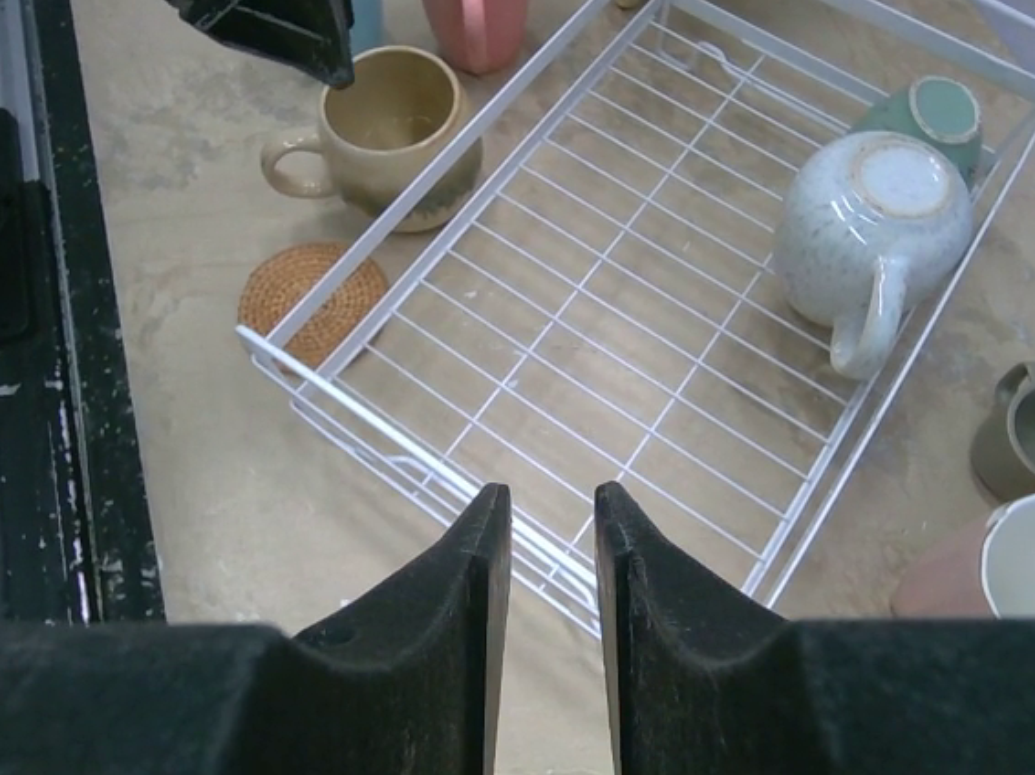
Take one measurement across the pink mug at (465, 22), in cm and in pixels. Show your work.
Actual span ≈ 6.8 cm
Opposite edges: (430, 22), (525, 22)
Span in the image = 525 - 430 = 95 px
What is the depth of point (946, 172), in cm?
35.7
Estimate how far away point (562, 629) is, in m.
0.40
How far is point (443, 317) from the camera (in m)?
0.47
